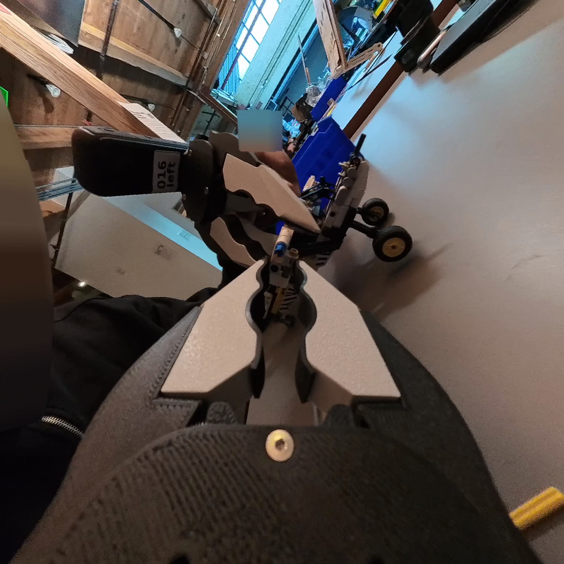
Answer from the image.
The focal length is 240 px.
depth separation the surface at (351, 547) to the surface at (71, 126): 333.8 centimeters
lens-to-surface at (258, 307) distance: 10.4 centimeters
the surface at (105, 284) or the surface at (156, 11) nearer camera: The surface at (156, 11)
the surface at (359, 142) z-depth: 22.1 centimeters
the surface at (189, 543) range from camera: 3.8 centimeters
